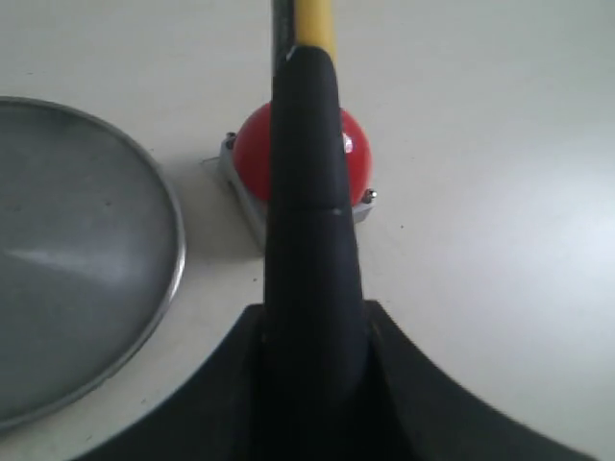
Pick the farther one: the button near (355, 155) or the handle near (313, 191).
button
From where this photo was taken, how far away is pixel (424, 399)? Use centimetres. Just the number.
7.3
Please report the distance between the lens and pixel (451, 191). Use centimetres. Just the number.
38.4
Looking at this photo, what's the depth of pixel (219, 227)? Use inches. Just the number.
12.3
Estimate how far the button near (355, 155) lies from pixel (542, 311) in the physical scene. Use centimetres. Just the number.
18.6
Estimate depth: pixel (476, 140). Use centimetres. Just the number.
42.4
